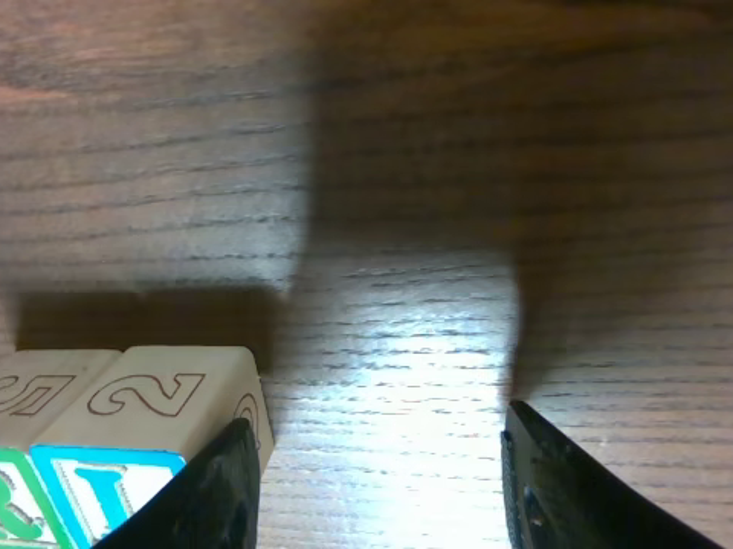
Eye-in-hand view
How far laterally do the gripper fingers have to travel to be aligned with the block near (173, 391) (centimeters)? Around 3.7 cm to the left.
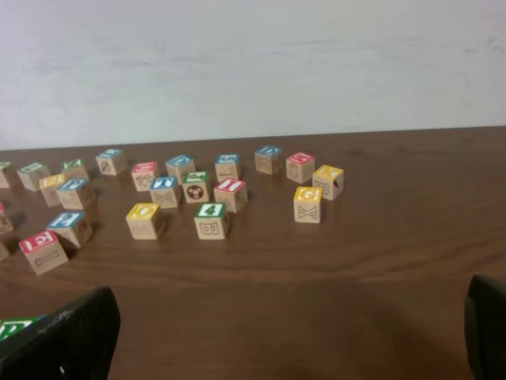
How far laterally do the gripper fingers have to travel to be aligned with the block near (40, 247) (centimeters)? Around 24.6 cm to the left.
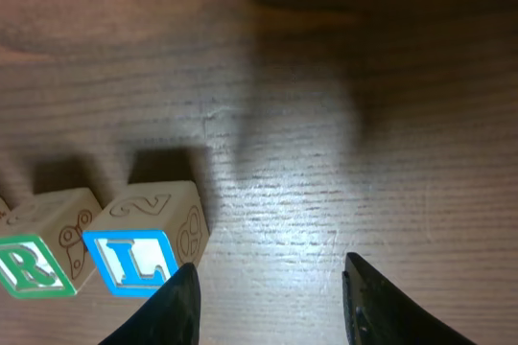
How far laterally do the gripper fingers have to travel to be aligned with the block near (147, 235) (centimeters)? Around 3.6 cm to the left.
